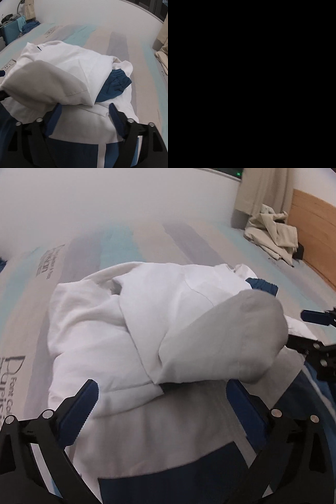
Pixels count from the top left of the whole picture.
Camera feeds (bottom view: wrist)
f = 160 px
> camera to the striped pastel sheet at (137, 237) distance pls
approximately 0.540 meters
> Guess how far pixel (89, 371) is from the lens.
approximately 0.151 meters
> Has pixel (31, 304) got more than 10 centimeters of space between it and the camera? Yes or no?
yes
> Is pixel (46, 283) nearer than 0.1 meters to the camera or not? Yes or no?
no
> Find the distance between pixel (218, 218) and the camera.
approximately 0.755 meters
